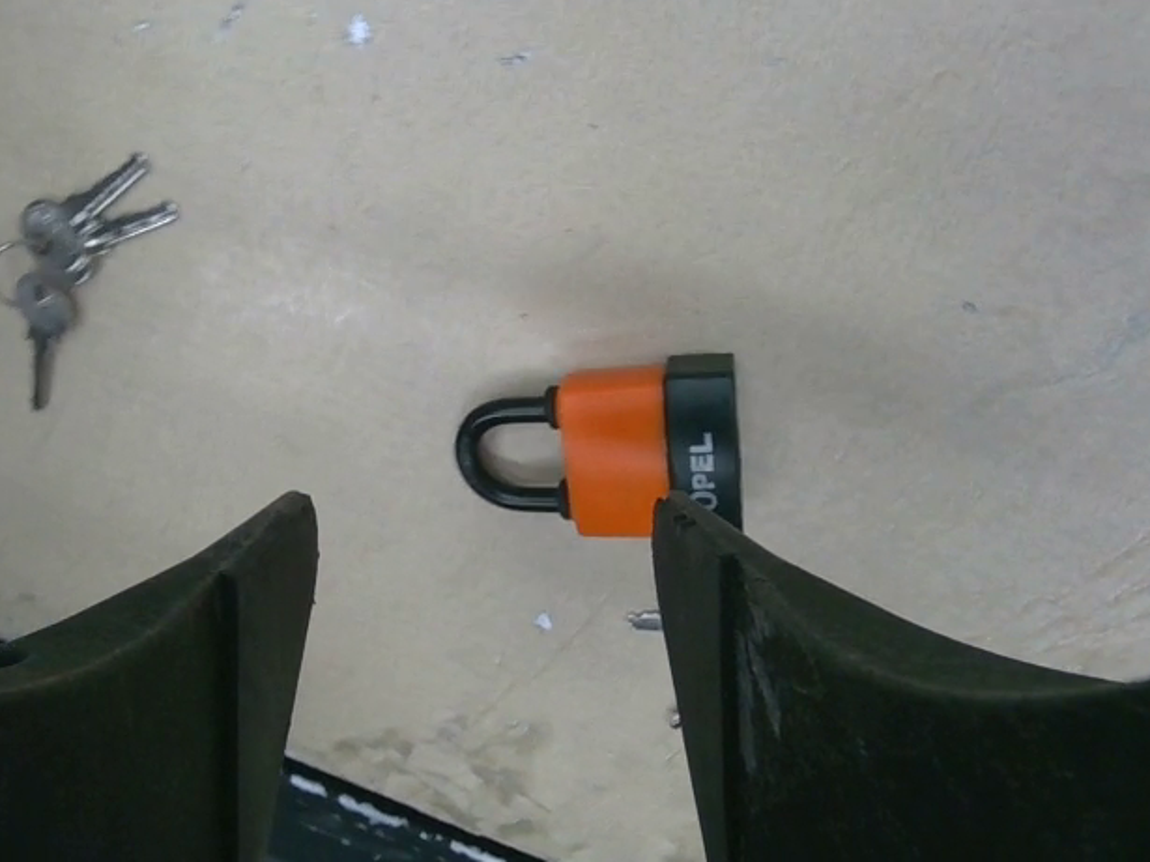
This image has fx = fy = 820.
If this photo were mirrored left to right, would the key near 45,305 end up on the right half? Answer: yes
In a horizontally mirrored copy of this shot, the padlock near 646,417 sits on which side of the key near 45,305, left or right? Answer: left
